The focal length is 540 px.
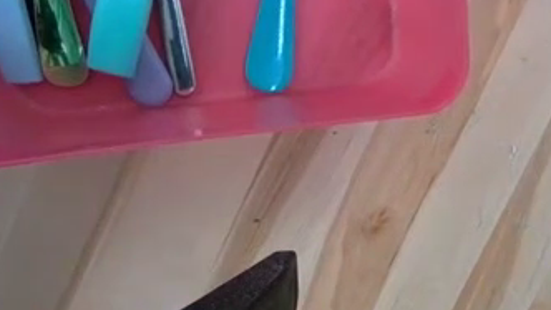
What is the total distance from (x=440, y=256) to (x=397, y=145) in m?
0.07

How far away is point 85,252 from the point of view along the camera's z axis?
26.6 centimetres

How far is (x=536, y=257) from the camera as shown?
28.7cm

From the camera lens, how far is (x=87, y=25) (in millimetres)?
245

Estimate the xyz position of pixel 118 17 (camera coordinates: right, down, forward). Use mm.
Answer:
(-57, -51, 218)

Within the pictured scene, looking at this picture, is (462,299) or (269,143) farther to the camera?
(462,299)

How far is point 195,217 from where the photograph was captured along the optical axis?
0.27 m

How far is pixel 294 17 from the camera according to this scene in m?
0.25

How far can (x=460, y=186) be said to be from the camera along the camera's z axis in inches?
10.81

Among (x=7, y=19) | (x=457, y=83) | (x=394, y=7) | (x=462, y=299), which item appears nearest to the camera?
(x=457, y=83)

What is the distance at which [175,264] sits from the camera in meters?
0.27

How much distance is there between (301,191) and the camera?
26.9 centimetres

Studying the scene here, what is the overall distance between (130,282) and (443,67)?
0.581ft

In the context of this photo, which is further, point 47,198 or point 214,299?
point 47,198

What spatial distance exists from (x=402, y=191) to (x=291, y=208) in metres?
0.06

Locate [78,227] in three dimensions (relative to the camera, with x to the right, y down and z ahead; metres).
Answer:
(-0.087, 0.034, 0.264)

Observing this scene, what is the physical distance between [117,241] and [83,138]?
5.3 cm

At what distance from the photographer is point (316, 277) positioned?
279 mm

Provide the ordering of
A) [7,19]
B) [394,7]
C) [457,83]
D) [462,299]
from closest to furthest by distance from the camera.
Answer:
[457,83], [7,19], [394,7], [462,299]

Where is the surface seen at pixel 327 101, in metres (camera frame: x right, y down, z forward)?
(0.025, -0.025, 0.256)

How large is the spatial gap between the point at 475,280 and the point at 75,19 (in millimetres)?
235

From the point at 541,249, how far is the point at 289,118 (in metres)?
0.17

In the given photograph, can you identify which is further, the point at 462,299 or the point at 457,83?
the point at 462,299
